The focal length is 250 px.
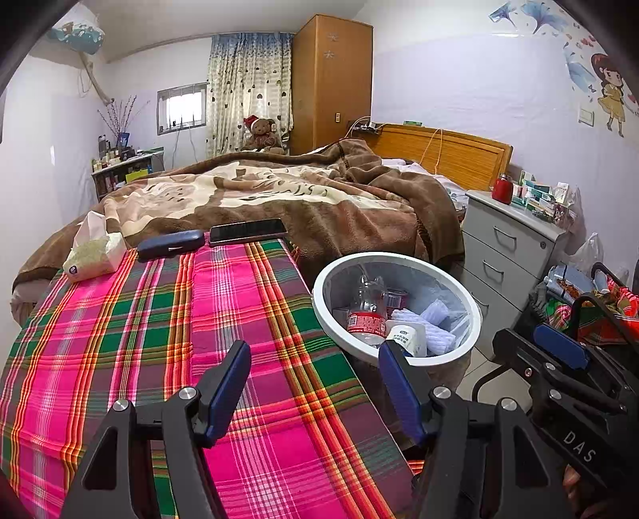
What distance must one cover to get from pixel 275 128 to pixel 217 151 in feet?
2.164

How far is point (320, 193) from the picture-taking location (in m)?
0.840

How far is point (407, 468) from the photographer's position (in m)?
0.145

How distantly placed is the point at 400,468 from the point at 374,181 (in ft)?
3.538

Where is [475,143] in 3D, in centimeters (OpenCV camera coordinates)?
(83.3, -71.7, 94.5)

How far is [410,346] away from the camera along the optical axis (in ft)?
0.964

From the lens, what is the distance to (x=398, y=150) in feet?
4.939

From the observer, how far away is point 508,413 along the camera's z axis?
5.6 cm

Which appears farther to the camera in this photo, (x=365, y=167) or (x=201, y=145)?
(x=201, y=145)

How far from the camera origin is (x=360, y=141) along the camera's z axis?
5.111 feet

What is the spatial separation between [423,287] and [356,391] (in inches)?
10.20

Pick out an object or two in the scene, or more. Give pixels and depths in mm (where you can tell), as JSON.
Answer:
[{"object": "plaid cloth", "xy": [159, 339], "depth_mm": 248}, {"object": "tissue pack", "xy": [94, 254]}]

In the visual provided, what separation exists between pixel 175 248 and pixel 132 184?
1413mm

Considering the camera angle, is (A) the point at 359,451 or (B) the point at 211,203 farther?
(B) the point at 211,203

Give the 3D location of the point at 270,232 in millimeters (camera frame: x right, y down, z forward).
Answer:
(-93, -94, 476)

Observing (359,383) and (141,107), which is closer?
(359,383)

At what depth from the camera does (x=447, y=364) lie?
8.83 inches

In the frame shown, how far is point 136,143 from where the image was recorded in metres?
1.807
